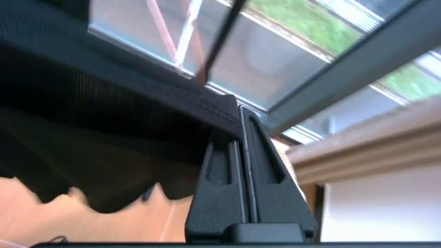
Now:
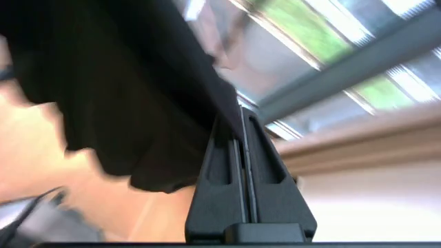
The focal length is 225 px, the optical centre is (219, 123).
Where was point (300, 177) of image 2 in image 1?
[326, 184]
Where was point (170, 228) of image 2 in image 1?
out of view
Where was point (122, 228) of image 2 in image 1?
out of view
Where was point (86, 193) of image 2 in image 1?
[94, 231]
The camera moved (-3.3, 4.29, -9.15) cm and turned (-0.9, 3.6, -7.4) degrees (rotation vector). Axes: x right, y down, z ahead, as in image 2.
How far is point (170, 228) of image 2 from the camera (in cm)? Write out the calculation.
Match in image 1: out of view, so can't triangulate
Estimated depth ≈ 104.6 cm
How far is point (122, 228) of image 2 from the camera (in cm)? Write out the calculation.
Match in image 1: out of view, so can't triangulate
Estimated depth ≈ 97.1 cm
